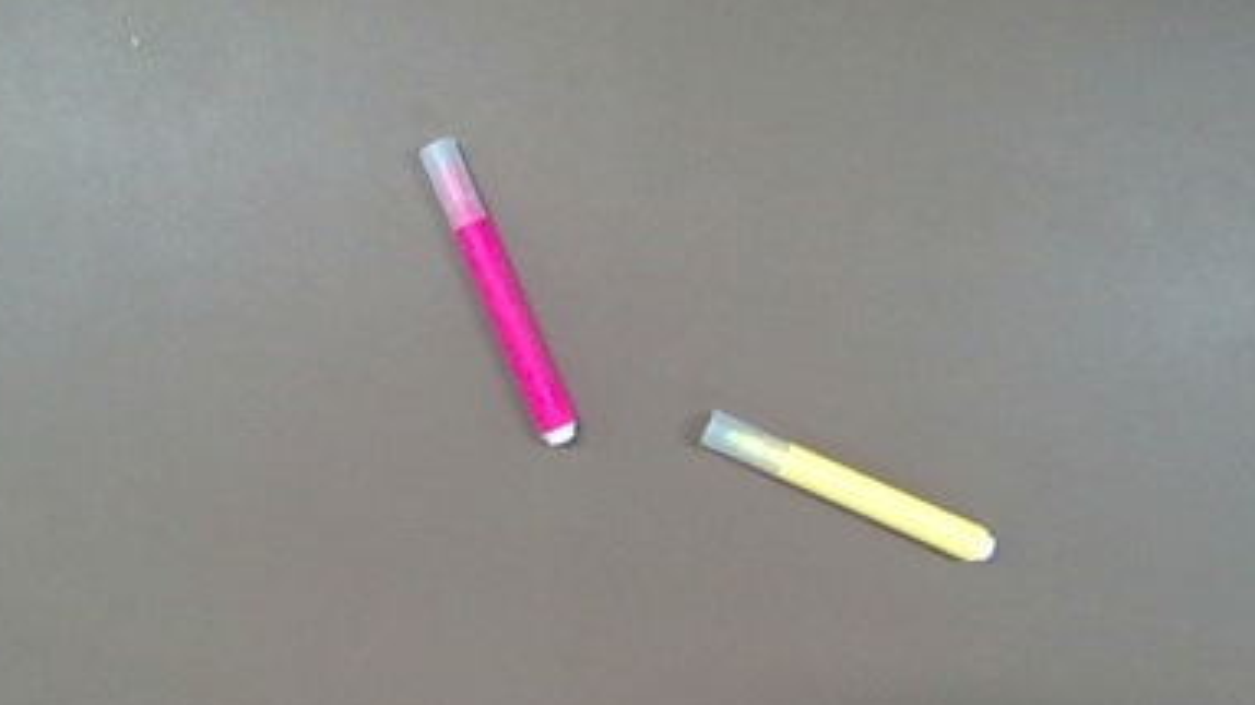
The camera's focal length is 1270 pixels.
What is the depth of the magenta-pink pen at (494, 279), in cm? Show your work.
Actual span ~ 13.6 cm
Endpoints: (435, 141), (566, 445)
Span in the image = sqrt((566 - 435)**2 + (445 - 141)**2) = 331 px
Depth = focal length * actual span / span in the image = 1270 * 13.6 / 331 = 52.2 cm
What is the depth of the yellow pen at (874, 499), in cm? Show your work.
Actual span ~ 13.2 cm
Endpoints: (709, 426), (990, 551)
Span in the image = sqrt((990 - 709)**2 + (551 - 426)**2) = 308 px
Depth = focal length * actual span / span in the image = 1270 * 13.2 / 308 = 54.4 cm
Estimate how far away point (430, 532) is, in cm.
55.0
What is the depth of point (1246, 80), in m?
0.517
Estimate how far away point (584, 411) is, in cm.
54.2
